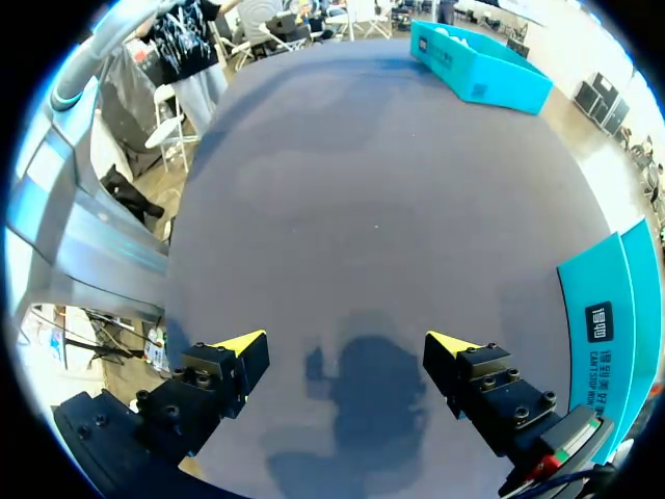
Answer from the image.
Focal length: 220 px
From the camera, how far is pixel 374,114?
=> roughly 35.7 centimeters
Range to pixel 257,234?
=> roughly 29.2 centimeters
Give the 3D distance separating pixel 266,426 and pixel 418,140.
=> roughly 48.9 centimeters
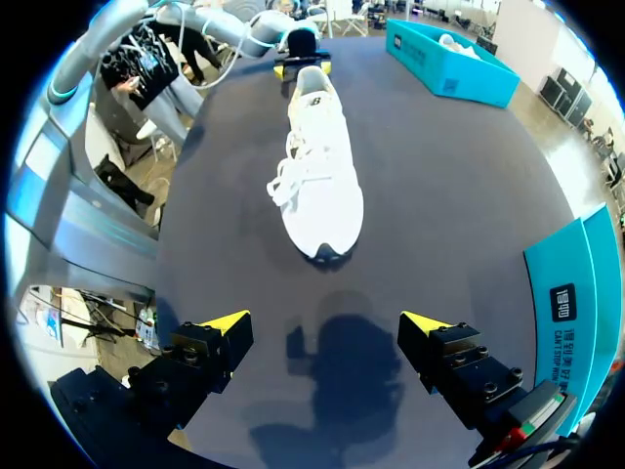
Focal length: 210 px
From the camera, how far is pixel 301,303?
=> roughly 24.5 centimeters
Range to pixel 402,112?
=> roughly 34.3 centimeters
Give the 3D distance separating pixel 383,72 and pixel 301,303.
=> roughly 59.4 centimeters
